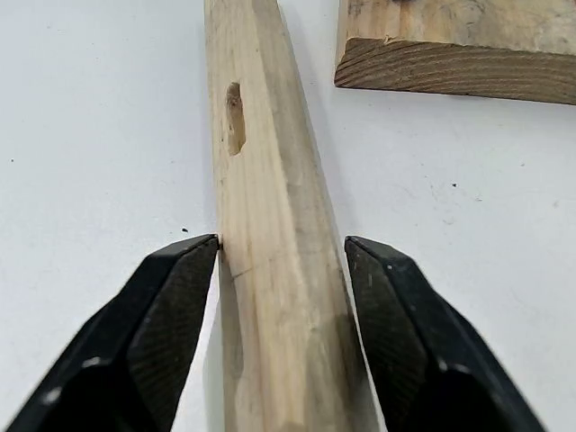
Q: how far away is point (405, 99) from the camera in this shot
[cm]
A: 14.1 centimetres.
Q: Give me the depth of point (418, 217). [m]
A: 0.116 metres.
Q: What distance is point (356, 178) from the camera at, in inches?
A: 4.8 inches.
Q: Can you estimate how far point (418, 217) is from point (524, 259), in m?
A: 0.044 metres.
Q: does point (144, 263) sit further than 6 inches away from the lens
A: No.
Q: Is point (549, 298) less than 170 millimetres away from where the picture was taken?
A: Yes.
